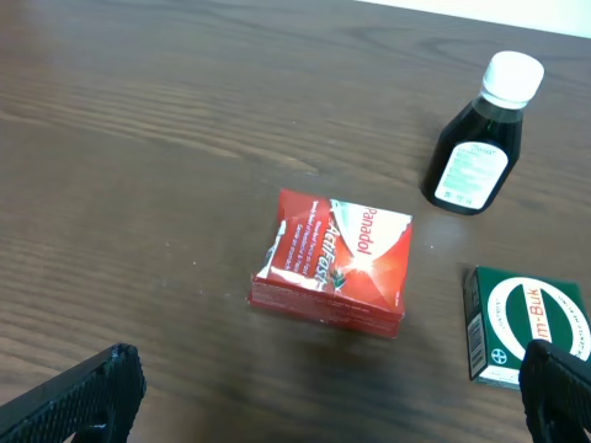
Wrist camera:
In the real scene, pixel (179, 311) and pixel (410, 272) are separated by 14.4 centimeters, point to point.
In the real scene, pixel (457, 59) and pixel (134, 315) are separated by 42.3 centimeters, point to point.
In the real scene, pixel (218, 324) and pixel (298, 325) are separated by 4.5 centimeters, point to point.
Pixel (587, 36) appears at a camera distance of 51.0 centimeters.
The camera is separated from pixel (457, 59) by 44.5 centimeters.
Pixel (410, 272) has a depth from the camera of 25.6 centimeters.
